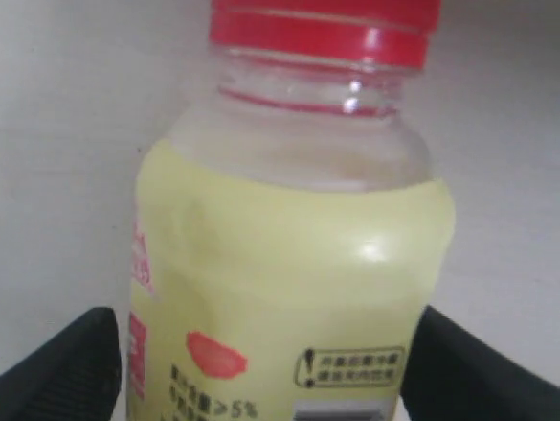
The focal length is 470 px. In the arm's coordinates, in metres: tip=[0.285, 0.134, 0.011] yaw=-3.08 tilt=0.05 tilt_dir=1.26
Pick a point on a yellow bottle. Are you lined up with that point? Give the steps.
Yellow bottle: pixel (295, 225)
Going straight down, the gripper lands at: (258, 340)
Error right in the image ≈ 0.005 m
Error up in the image ≈ 0.047 m
Image right, in the arm's axes = (cos(yaw), sin(yaw)) = (cos(-3.08), sin(-3.08)) = (-0.998, -0.062)
Image up, in the arm's axes = (-sin(yaw), cos(yaw)) = (0.062, -0.998)
Move = error right × image right + error up × image up = 0.005 × (-0.998, -0.062) + 0.047 × (0.062, -0.998) = (-0.002, -0.047) m
Target = tip + move = (0.285, 0.134) + (-0.002, -0.047) = (0.283, 0.087) m
Distance to move = √((-0.002)² + (-0.047)²) = 0.047 m
Lined up (within 0.02 m)? 0.047 ≥ 0.02, so no
